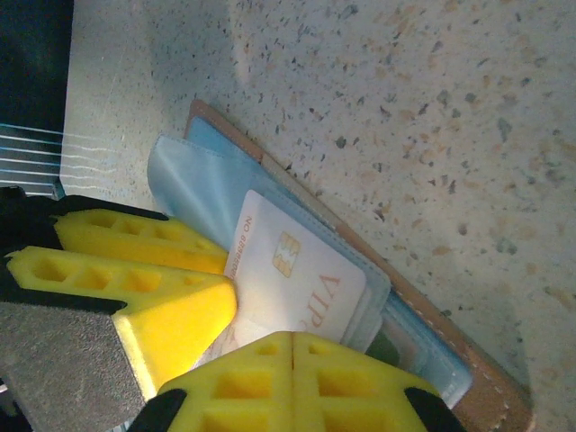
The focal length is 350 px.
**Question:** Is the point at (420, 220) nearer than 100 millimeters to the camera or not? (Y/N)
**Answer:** Y

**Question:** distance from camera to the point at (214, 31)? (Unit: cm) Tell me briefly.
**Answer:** Looking through the camera, the point at (214, 31) is about 16.1 centimeters away.

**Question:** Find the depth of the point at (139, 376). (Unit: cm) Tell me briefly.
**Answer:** From where the picture was taken, the point at (139, 376) is about 9.5 centimeters away.

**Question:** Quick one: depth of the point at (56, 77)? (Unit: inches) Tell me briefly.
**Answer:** The depth of the point at (56, 77) is 22.1 inches.

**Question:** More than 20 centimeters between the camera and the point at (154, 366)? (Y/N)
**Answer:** N

